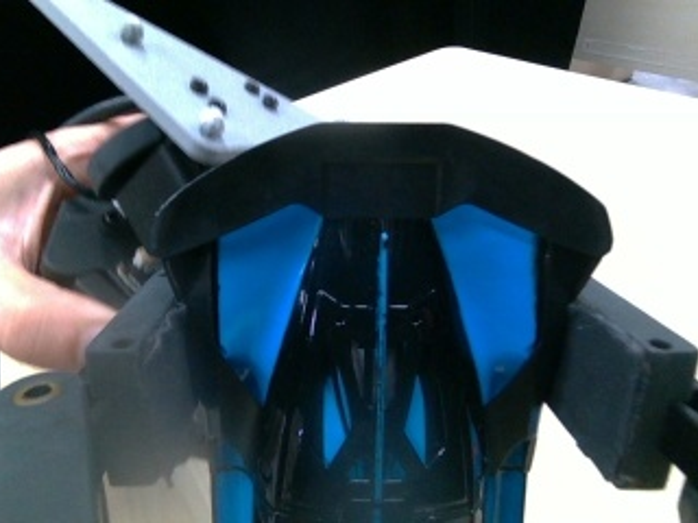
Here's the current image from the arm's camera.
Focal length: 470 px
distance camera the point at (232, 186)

roughly 2.6 inches

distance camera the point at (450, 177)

roughly 2.7 inches

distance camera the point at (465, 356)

roughly 3.1 inches

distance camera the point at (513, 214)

roughly 2.8 inches

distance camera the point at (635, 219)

roughly 13.0 inches

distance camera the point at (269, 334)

roughly 2.8 inches

